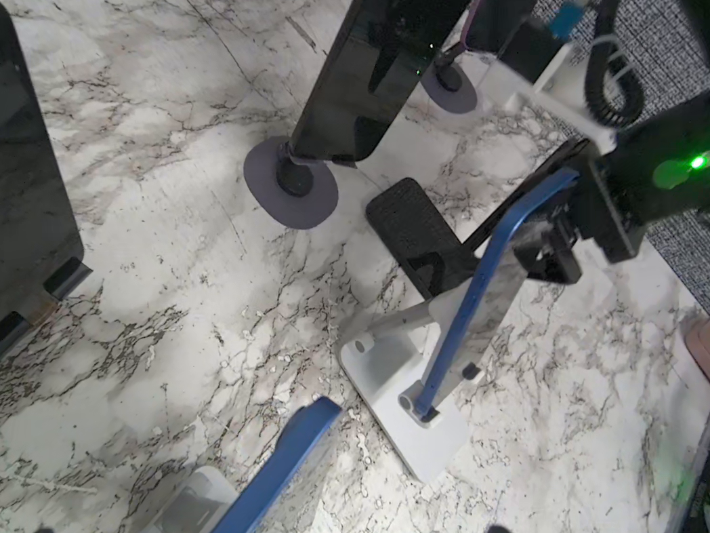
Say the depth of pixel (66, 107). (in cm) Its depth is about 30.4 cm.
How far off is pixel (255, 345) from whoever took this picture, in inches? Looks like 12.2 in.
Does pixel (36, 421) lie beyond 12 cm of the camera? yes
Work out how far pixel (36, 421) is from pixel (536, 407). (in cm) That's roughly 39.2 cm.
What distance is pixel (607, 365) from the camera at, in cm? Depth: 50.5 cm.
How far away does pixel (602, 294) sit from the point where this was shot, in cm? Pixel (602, 294) sits about 55.3 cm away.
